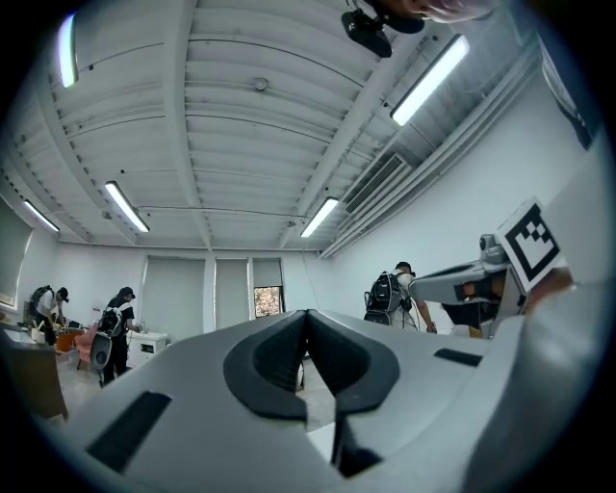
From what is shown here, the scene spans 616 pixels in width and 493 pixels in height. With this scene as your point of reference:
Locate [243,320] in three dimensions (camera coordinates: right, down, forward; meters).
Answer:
(-1.393, 1.696, 2.784)

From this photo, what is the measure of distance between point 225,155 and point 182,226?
72.32 inches

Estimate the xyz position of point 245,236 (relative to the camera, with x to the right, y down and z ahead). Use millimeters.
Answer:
(-1363, -146, 3085)

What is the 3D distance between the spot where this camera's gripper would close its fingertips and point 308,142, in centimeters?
177.7

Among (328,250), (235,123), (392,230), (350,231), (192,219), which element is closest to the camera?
(235,123)

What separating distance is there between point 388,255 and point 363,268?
734 millimetres

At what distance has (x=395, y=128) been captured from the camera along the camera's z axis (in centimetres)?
130.1

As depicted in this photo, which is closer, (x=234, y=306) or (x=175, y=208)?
(x=175, y=208)

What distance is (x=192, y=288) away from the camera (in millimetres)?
2588

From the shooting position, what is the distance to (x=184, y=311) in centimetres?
231.4

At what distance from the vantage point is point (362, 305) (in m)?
3.038

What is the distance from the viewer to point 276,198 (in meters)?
2.209

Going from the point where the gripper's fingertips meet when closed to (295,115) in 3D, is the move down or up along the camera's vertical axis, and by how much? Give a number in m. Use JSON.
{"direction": "up", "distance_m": 1.308}

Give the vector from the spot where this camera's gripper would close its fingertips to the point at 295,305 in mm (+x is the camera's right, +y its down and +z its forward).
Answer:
(-270, 1485, 3233)

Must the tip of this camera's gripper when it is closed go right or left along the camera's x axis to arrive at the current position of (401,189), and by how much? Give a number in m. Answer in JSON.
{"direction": "right", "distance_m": 1.423}

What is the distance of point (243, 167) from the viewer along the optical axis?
1.577 meters

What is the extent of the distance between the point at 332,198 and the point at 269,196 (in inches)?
37.58

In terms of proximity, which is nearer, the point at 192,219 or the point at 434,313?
the point at 434,313

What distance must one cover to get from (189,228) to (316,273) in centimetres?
322.2

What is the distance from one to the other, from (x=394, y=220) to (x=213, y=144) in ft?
9.867

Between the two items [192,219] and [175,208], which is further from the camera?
[192,219]

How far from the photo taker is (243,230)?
2.859 meters

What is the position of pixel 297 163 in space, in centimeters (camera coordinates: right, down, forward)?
(-11.1, -100.9, 168.3)

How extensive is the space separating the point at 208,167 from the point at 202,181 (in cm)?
26.5

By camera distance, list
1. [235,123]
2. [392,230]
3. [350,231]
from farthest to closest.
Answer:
[350,231] → [392,230] → [235,123]

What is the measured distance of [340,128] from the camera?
1281 mm

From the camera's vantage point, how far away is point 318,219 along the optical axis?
2.370 metres
